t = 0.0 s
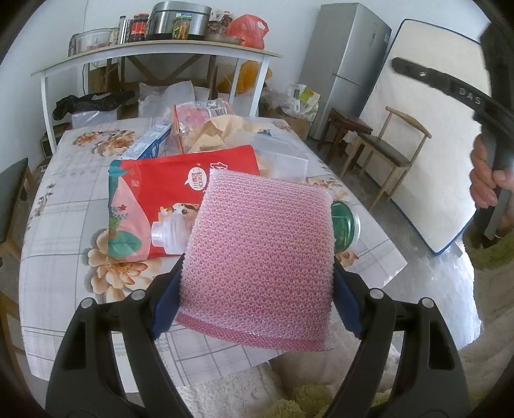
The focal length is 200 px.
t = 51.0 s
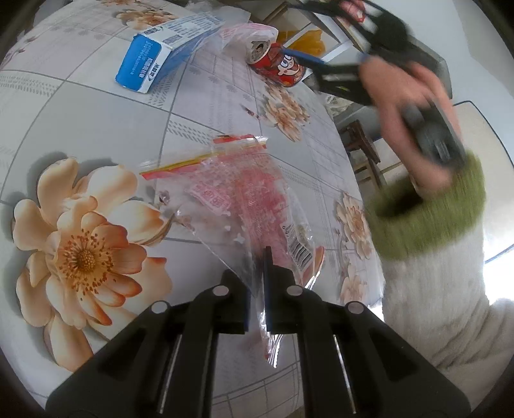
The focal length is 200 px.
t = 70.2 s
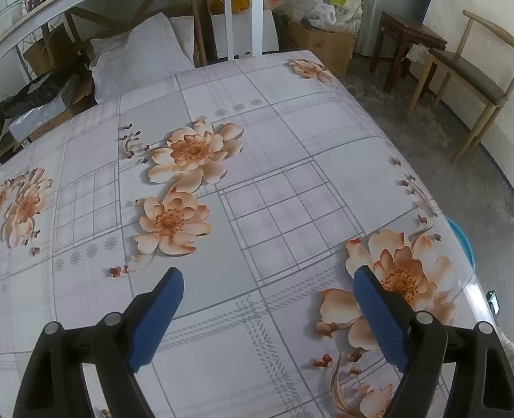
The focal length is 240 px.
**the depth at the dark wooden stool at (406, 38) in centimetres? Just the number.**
80.8

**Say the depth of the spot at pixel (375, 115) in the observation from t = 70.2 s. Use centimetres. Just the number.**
102.4

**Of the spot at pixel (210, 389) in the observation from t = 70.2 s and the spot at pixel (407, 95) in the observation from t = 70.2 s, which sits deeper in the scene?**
spot at pixel (407, 95) in the observation from t = 70.2 s

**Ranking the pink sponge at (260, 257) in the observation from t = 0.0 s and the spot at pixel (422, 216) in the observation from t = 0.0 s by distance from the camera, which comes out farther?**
spot at pixel (422, 216) in the observation from t = 0.0 s

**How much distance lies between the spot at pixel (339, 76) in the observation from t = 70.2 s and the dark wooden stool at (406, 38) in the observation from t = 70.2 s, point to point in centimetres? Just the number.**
48.2

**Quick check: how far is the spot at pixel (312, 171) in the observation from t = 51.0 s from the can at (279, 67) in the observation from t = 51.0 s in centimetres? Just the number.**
18.1

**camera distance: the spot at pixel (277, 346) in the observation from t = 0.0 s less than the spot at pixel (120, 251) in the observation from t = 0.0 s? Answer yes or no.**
Yes

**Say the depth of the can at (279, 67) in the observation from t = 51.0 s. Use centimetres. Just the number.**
26.2

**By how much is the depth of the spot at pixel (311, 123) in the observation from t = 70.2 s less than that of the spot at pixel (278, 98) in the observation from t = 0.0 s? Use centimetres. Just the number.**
134.9

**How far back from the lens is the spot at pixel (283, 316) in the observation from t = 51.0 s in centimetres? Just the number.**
6.8

